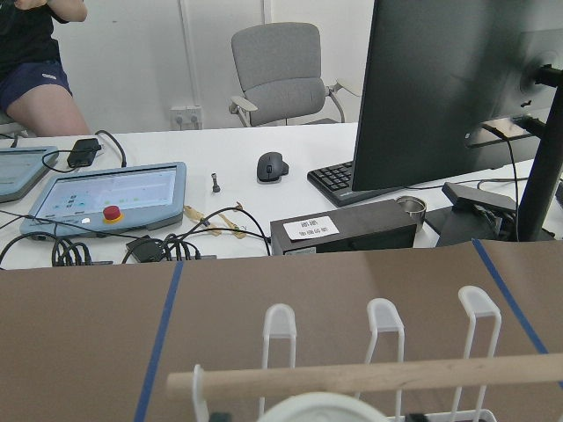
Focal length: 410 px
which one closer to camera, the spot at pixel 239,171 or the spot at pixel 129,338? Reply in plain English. Of the spot at pixel 239,171 and the spot at pixel 129,338, the shallower in depth is the spot at pixel 129,338.
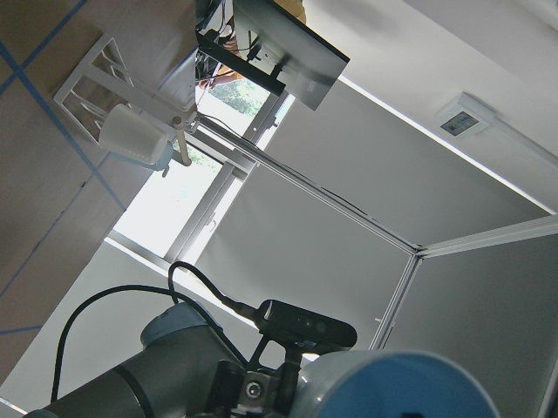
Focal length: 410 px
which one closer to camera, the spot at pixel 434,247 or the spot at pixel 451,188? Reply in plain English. Of the spot at pixel 434,247 and the spot at pixel 451,188, the shallower in depth is the spot at pixel 434,247.
